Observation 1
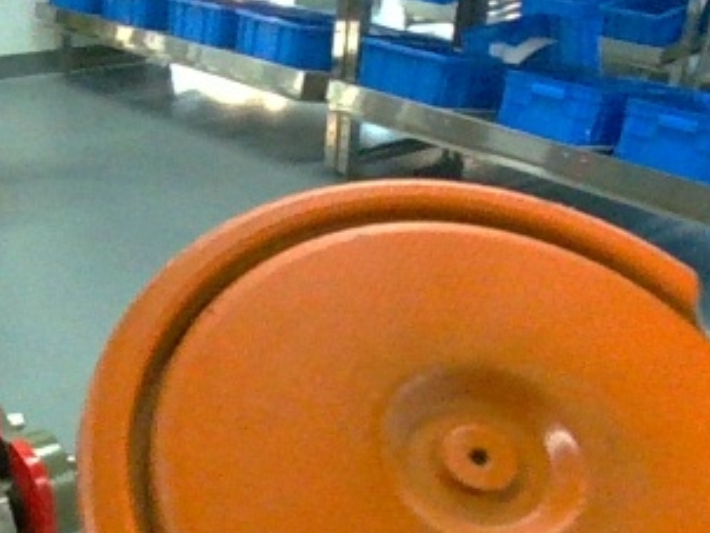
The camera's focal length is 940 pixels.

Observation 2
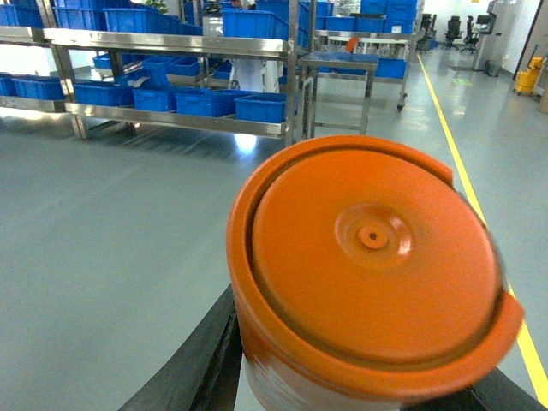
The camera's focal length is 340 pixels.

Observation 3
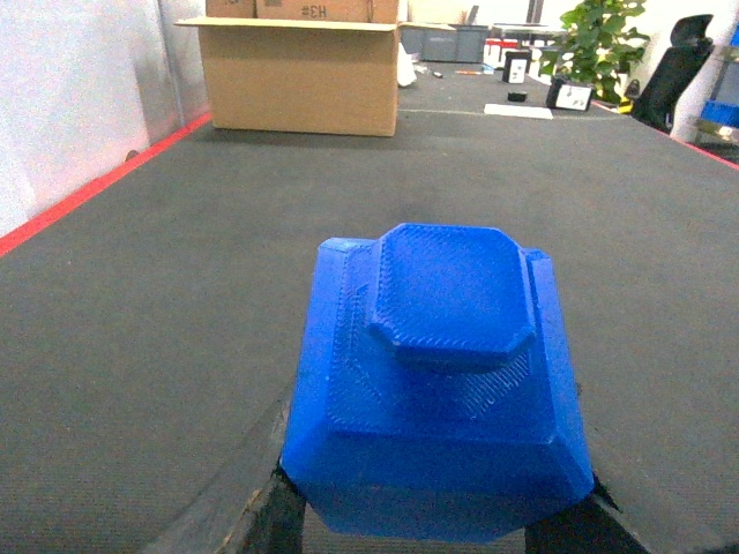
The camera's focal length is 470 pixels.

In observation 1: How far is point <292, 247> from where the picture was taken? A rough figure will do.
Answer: 0.07 m
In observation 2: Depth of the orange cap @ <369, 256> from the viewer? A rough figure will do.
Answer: 0.06 m
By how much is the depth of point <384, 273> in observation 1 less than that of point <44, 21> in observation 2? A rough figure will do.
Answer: 2.40 m
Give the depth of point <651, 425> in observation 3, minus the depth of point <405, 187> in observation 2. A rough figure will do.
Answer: 0.31 m
